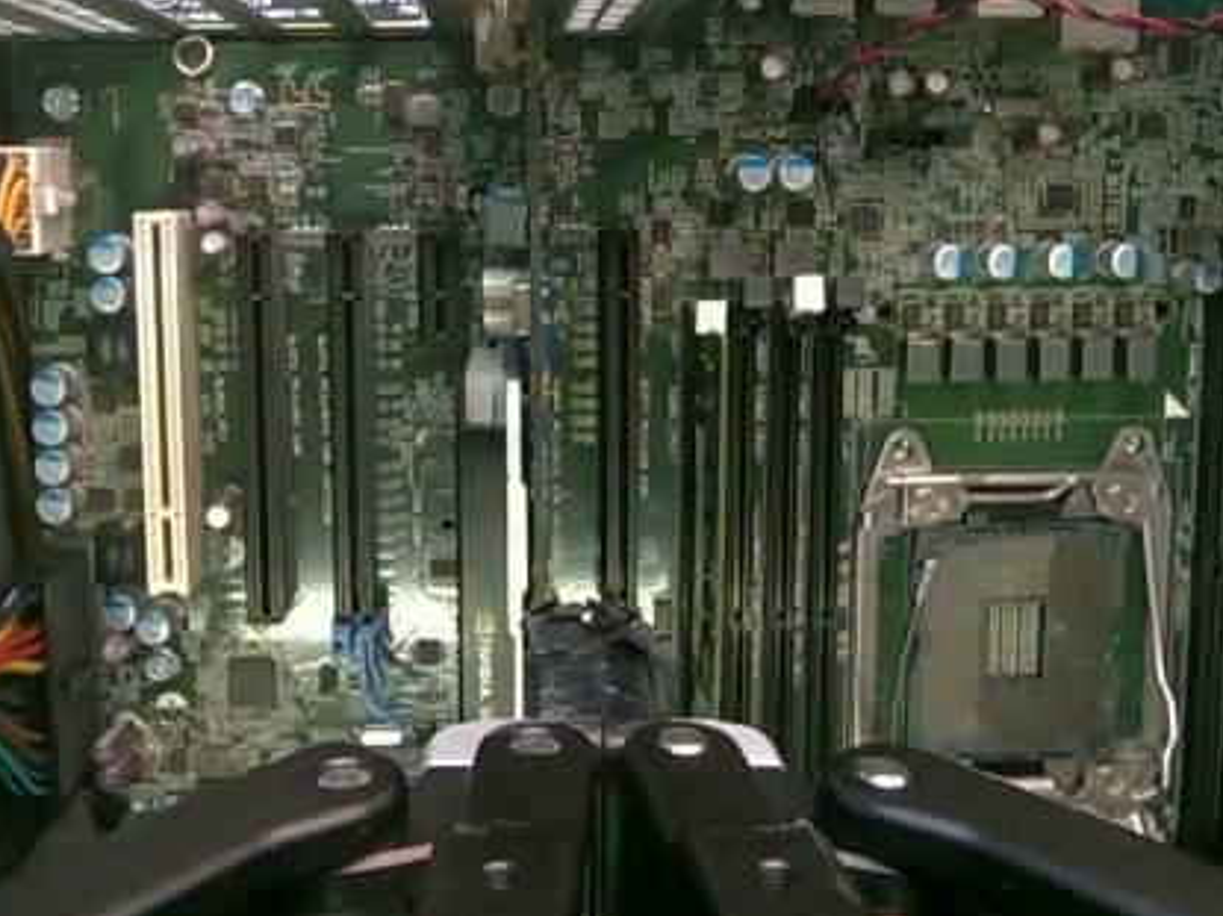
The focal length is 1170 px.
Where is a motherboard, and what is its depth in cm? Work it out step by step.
Pixel: (788, 351)
Endpoints: (36, 399), (1203, 399)
Size in the image = 1203 - 36 = 1167 px
True size ≈ 27.2 cm
Distance from the camera = focal length × true size / size in the image = 1170 × 27.2 / 1167 = 27.3 cm
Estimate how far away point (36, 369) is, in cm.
26.5
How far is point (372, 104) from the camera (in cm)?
26.3
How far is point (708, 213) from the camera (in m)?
0.27
